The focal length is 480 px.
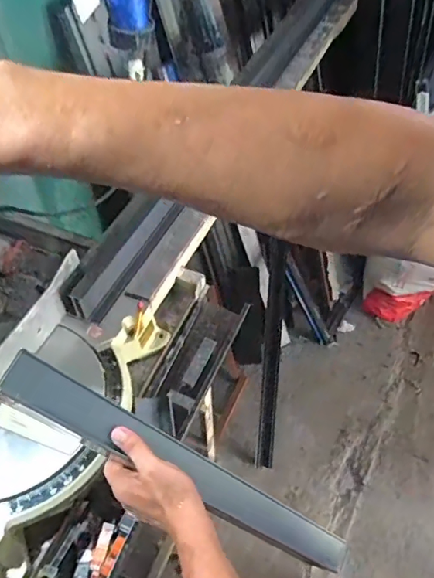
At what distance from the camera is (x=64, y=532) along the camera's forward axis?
59.7cm

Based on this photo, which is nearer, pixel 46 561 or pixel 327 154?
pixel 327 154

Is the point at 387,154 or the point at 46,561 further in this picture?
the point at 46,561

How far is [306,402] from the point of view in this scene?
1654 millimetres

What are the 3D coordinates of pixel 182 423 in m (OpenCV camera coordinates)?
(-0.050, 0.209, 0.703)

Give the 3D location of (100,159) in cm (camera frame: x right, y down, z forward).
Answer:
(-6.1, -6.4, 27.4)

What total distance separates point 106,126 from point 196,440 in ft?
3.808

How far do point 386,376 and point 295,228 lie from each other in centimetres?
158.1

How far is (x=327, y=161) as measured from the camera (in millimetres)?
254

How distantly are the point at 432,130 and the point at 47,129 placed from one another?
195mm

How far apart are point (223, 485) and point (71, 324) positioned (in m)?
0.336

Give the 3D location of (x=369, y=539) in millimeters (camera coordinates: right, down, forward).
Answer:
(446, 741, 1289)

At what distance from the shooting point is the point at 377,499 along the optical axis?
1398 millimetres

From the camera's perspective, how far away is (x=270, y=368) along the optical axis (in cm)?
166.4

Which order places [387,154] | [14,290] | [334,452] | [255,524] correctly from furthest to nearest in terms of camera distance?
[334,452] → [14,290] → [255,524] → [387,154]

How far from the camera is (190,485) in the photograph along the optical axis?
46.9 centimetres

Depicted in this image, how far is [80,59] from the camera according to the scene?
44.82 inches

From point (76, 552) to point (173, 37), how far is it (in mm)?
1168

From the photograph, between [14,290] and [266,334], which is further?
[266,334]

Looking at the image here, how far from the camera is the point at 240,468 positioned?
4.810 ft

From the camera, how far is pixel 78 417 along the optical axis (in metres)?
0.481

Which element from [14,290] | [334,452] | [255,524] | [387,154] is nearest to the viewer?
[387,154]

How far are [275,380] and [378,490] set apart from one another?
495mm
